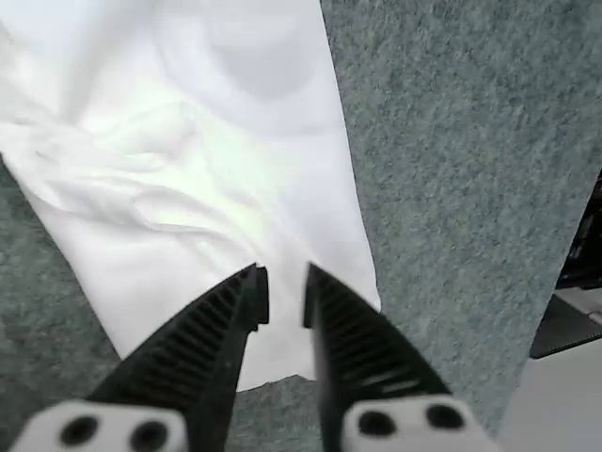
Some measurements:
Relative to the camera, the point at (535, 76) sits at a depth of 0.23 meters.
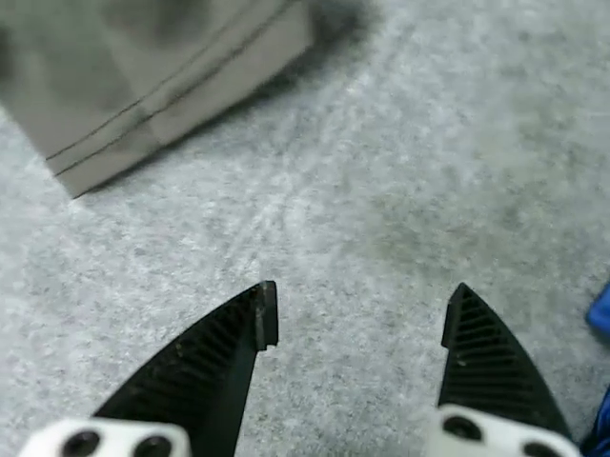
Relative to the camera, the point at (175, 146) sits at a depth of 0.18 meters.
